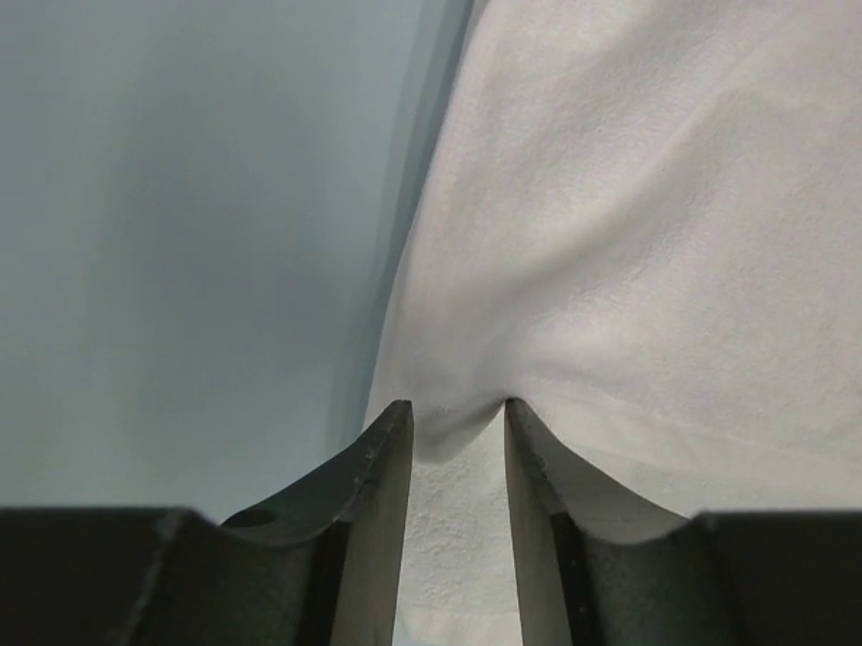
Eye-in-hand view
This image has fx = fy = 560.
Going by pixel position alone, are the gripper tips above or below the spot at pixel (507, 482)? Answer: Above
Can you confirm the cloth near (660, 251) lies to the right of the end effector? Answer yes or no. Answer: Yes
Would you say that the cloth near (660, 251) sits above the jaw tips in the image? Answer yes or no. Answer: Yes
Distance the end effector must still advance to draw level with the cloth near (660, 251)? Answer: 68 millimeters
